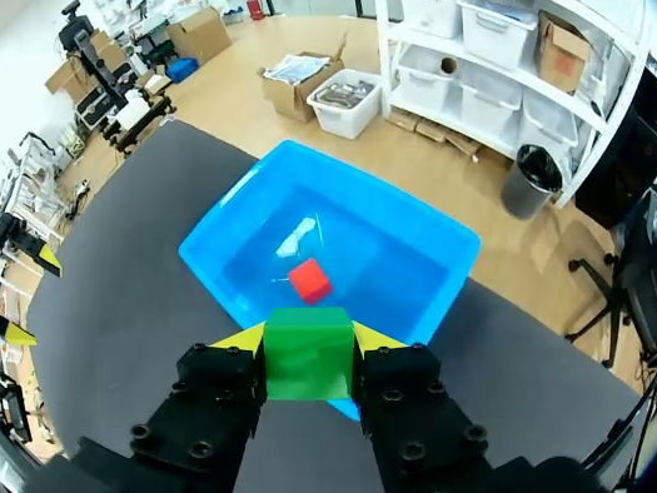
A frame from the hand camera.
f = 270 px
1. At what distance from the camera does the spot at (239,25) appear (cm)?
I'd say 273.6 cm.
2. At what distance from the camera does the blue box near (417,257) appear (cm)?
I'd say 26.2 cm.
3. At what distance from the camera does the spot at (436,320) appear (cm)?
I'd say 16.9 cm.
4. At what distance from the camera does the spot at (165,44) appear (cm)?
I'd say 220.2 cm.
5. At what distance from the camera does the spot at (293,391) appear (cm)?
I'd say 9.5 cm.
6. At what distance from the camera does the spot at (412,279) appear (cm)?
I'd say 25.4 cm.
